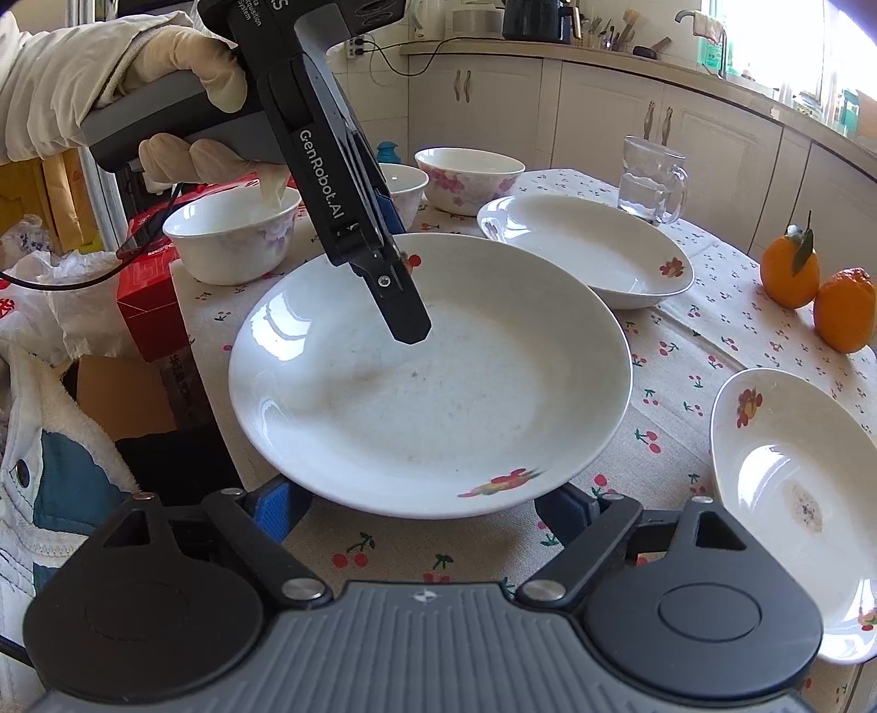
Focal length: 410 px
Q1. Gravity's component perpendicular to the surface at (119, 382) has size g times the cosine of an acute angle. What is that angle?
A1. 25 deg.

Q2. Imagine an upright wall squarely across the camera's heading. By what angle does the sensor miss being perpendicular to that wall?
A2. 49 deg.

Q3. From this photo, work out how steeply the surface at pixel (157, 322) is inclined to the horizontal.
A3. 87 deg.

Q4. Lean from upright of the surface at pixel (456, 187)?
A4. 16 deg.

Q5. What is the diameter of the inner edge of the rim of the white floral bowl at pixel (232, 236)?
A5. 4.0 inches.

